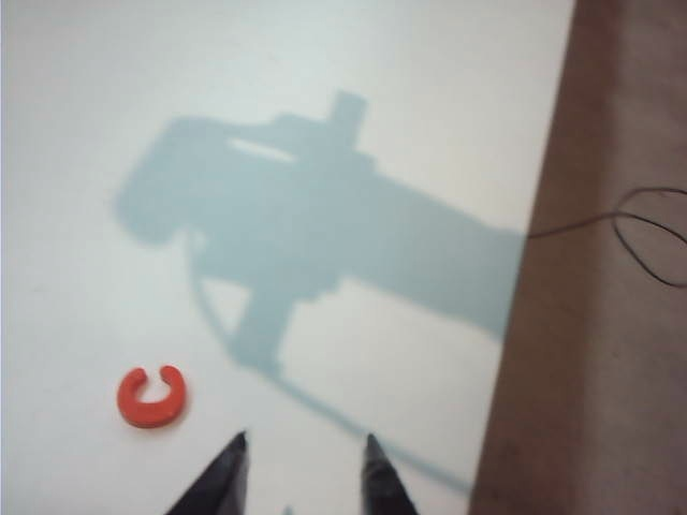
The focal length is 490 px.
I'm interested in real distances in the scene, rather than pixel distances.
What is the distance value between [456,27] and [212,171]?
249 millimetres

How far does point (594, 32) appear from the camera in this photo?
2.017m

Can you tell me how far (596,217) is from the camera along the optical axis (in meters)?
1.371

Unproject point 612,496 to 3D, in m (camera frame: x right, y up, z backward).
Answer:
(0.501, -0.458, -0.943)

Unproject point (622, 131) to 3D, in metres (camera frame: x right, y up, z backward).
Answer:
(0.900, 0.426, -1.638)

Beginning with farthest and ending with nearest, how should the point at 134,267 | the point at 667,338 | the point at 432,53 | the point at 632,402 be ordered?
the point at 667,338 → the point at 632,402 → the point at 432,53 → the point at 134,267

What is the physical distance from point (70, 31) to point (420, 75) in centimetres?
22.4

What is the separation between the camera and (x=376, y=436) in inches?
7.57

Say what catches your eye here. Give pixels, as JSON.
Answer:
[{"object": "black cable", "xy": [627, 215]}]

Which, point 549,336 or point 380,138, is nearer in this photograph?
point 380,138

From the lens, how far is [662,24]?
2181 mm

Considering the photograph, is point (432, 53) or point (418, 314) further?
point (432, 53)

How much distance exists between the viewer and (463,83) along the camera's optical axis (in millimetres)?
348

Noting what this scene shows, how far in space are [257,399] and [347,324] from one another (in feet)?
0.168

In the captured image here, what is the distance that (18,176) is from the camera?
0.755ft

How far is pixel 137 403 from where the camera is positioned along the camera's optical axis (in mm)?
179

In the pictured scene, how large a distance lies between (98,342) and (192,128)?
0.429 ft

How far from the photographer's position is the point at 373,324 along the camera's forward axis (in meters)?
0.222
